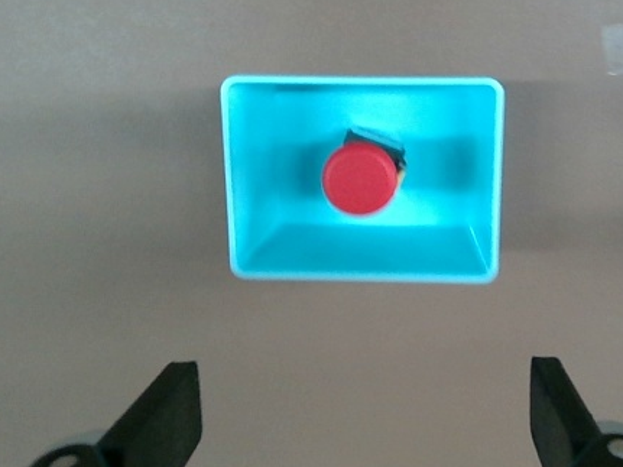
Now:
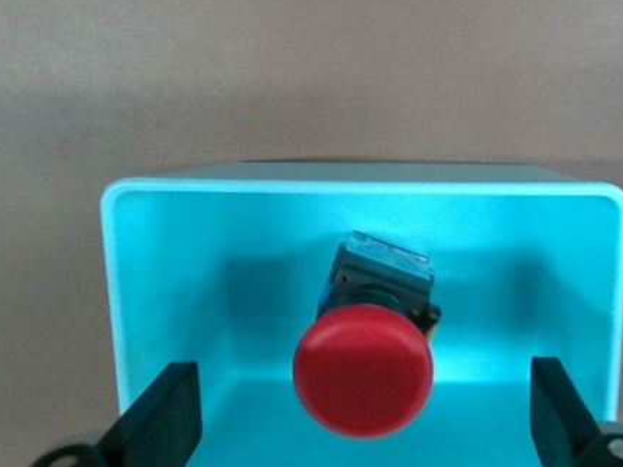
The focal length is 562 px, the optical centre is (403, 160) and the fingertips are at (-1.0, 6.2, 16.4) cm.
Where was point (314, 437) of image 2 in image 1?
[331, 247]
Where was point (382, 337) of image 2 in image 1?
[370, 160]
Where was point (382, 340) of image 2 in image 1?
[370, 161]
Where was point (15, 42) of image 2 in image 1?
[148, 9]
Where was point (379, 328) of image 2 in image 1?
[369, 155]
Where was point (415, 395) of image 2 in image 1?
[386, 191]
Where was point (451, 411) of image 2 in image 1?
[416, 238]
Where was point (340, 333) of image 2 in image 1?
[348, 157]
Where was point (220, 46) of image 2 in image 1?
[274, 11]
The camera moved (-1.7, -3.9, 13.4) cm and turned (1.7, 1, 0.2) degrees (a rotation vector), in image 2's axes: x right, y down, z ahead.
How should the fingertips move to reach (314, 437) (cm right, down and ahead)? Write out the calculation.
Same point in image 1: (331, 247)
Lens distortion: small
With the camera's turn undone = (331, 247) rotated by (-1.7, -1, -0.2) degrees = (321, 265)
Shift in y = 265 - 437 = -172 px
Pixels from centre = 265 - 160 = 105 px
Depth = (focal length * move down - pixels from centre * move ahead) / shift = (562 * (-3.9) - 105 * 13.4) / (-172) = (-2191.8 - 1407) / (-172) = -3598.8 / (-172) = 20.9 cm
Right of the camera = (x - centre x) * depth / focal length = (314 - 403) * 20.9 / 562 = -3.3 cm
Down from the camera = (y - centre y) * depth / focal length = (437 - 160) * 20.9 / 562 = 10.3 cm
From the fingertips = (right, down, depth) - fingertips = (-3.3, 10.3, 20.9) - (-1.0, 6.2, 16.4) = (-2.3, 4.1, 4.5) cm
Would closing now pinch that exact spot? no
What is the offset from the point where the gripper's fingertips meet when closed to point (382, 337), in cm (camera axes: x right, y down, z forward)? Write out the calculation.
Same point in image 1: (370, 160)
Lens distortion: small
With the camera's turn undone = (370, 160) rotated by (-1.7, -1, -0.2) degrees = (360, 177)
Shift in y = 177 - 337 = -160 px
Pixels from centre = 177 - 160 = 17 px
Depth = (focal length * move down - pixels from centre * move ahead) / shift = (562 * (-3.9) - 17 * 13.4) / (-160) = (-2191.8 - 227.8) / (-160) = -2419.6 / (-160) = 15.1 cm
Right of the camera = (x - centre x) * depth / focal length = (382 - 403) * 15.1 / 562 = -0.6 cm
Down from the camera = (y - centre y) * depth / focal length = (337 - 160) * 15.1 / 562 = 4.8 cm
From the fingertips = (right, down, depth) - fingertips = (-0.6, 4.8, 15.1) - (-1.0, 6.2, 16.4) = (0.4, -1.4, -1.3) cm
Would closing now pinch that exact spot? maybe
